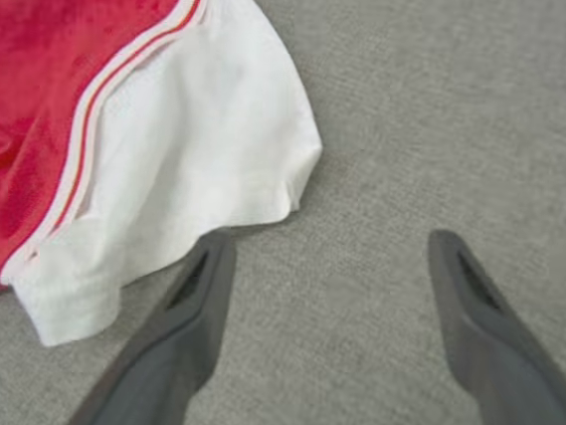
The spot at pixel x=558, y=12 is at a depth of 7.7 inches.
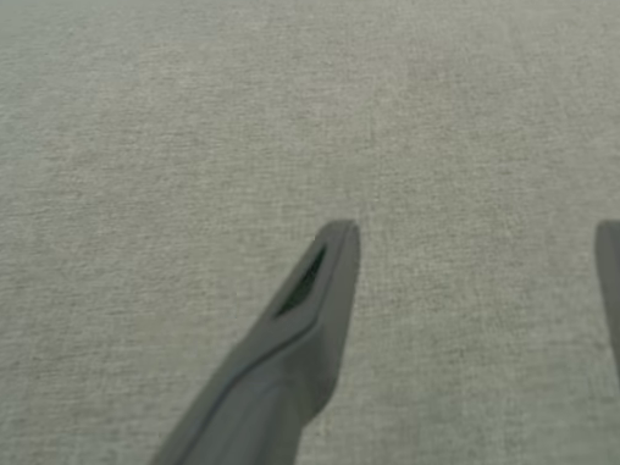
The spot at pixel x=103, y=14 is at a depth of 13.9 inches.
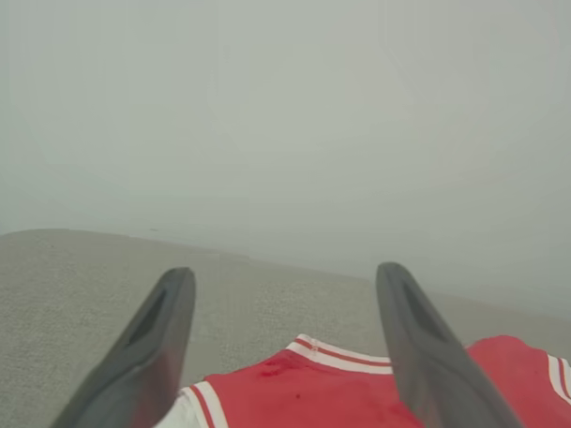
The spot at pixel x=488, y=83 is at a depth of 22.3 inches.
